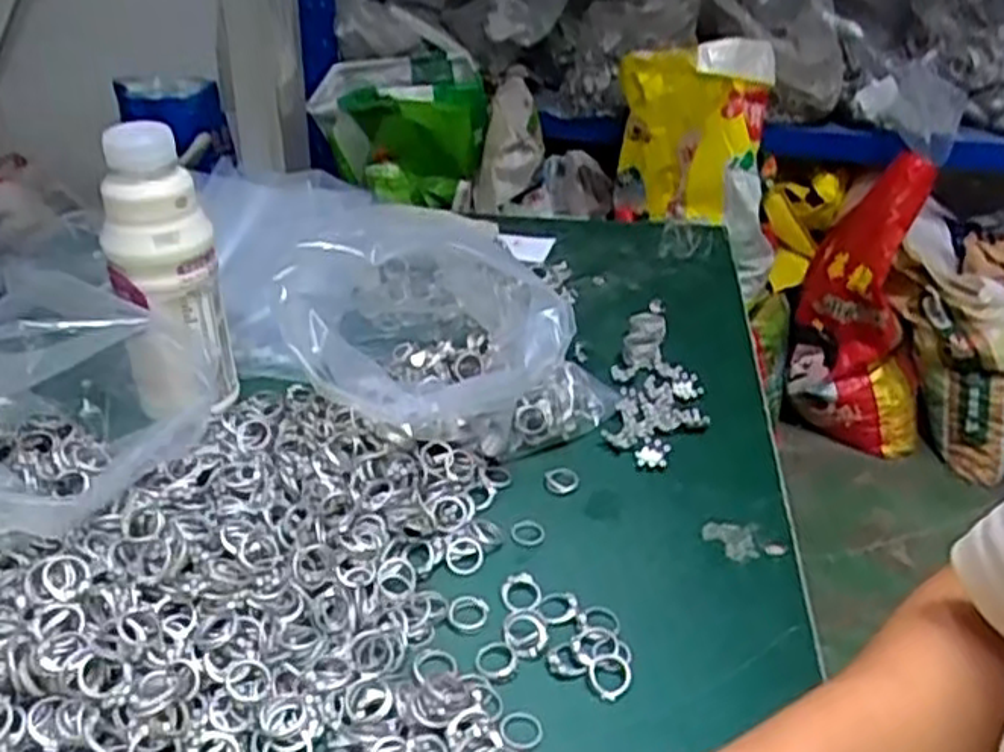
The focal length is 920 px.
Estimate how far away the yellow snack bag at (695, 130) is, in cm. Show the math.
Edges: (713, 40), (712, 223)
Real size: about 33.6 cm
Size in the image = sqrt((713 - 712)^2 + (223 - 40)^2) = 183 px
Distance from the camera = focal length * real size / size in the image = 920 * 33.6 / 183 = 168.9 cm
